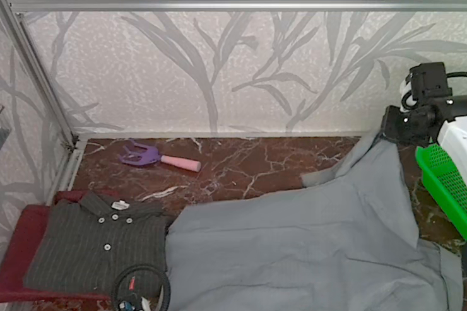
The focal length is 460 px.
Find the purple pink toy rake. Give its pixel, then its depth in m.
(142, 155), 1.213 m
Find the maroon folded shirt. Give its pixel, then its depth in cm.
(23, 237), 102.1 cm
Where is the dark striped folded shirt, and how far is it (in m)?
(93, 241), 0.967 m
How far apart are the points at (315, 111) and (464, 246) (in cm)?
64.2
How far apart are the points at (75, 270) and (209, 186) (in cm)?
36.4
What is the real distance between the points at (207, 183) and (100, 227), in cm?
27.4
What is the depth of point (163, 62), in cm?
111.7
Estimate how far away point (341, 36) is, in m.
1.070
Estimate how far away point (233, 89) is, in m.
1.184
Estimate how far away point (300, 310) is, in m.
0.884
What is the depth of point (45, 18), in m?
1.017
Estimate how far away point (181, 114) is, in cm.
124.6
